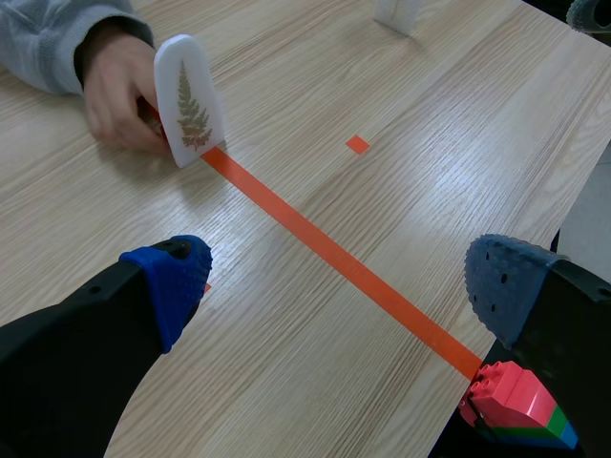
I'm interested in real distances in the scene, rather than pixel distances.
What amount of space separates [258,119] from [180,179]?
4.15 inches

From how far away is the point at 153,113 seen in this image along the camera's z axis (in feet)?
1.235

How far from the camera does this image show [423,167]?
386mm

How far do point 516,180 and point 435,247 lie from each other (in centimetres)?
13.3

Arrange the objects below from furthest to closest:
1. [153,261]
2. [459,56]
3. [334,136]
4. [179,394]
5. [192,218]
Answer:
1. [459,56]
2. [334,136]
3. [192,218]
4. [179,394]
5. [153,261]

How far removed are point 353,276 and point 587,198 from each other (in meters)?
0.296

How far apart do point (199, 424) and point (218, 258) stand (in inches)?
4.93

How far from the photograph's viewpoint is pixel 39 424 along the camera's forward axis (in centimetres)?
6.2

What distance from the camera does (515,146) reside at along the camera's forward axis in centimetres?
41.6

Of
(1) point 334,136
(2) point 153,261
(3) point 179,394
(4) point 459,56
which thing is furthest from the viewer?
(4) point 459,56

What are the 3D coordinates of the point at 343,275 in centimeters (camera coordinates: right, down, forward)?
(2.9, 3.3, 32.0)

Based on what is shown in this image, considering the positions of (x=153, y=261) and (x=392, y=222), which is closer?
(x=153, y=261)

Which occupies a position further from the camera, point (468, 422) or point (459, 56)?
point (459, 56)

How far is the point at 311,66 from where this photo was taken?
439mm

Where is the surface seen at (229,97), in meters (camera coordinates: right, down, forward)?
(-0.085, -0.149, 0.401)

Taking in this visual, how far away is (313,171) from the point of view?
0.367 m

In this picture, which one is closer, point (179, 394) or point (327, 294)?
point (179, 394)

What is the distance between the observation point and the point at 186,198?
337 millimetres

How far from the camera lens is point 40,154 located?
34.2 centimetres

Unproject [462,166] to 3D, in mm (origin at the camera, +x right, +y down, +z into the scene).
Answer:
(161, -74, 393)

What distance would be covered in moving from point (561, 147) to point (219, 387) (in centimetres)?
44.0

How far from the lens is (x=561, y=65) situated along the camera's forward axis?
0.498 metres

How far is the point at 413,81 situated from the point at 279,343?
0.345 metres
